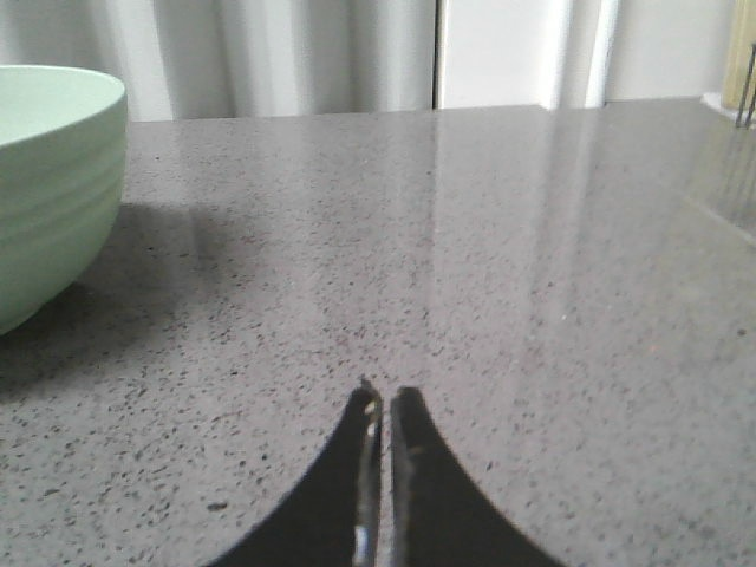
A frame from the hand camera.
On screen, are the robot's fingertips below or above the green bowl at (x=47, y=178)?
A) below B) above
A)

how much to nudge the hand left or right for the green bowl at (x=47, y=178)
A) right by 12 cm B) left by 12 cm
B)

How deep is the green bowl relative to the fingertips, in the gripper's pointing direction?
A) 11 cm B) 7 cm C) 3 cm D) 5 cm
A)

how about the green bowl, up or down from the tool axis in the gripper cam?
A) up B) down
A)

